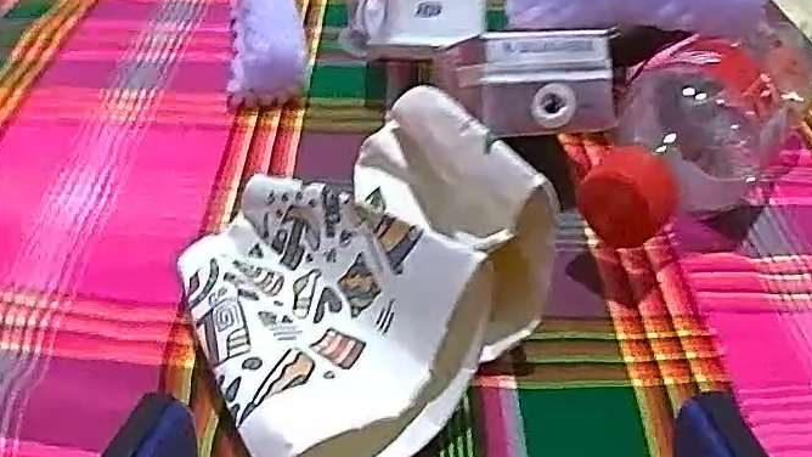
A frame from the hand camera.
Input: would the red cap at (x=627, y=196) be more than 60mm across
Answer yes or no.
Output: No.
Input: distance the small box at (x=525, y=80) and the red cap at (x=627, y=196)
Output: Around 5.7cm.
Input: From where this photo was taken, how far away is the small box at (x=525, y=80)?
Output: Around 25.4cm.
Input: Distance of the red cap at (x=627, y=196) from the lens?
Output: Around 22.5cm.
